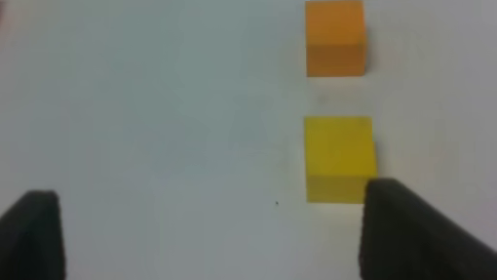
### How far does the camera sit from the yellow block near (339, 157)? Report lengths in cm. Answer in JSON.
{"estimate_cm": 35.3}

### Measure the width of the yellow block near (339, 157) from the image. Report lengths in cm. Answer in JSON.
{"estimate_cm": 4.1}

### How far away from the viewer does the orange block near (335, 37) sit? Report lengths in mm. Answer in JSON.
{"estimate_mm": 408}

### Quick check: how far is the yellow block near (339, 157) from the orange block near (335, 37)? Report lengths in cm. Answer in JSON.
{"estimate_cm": 9.3}

